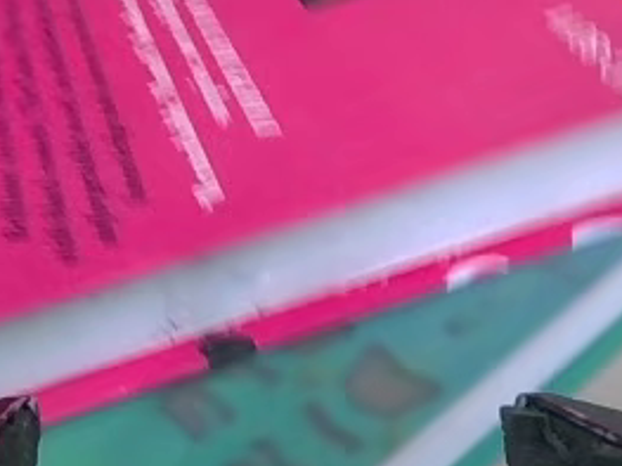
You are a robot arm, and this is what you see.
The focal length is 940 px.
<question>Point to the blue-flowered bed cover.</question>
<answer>no blue-flowered bed cover in view</answer>
<question>Please compare the spot at pixel (256, 81) and the spot at pixel (135, 443) and say which is nearer to the camera.</question>
<answer>the spot at pixel (135, 443)</answer>
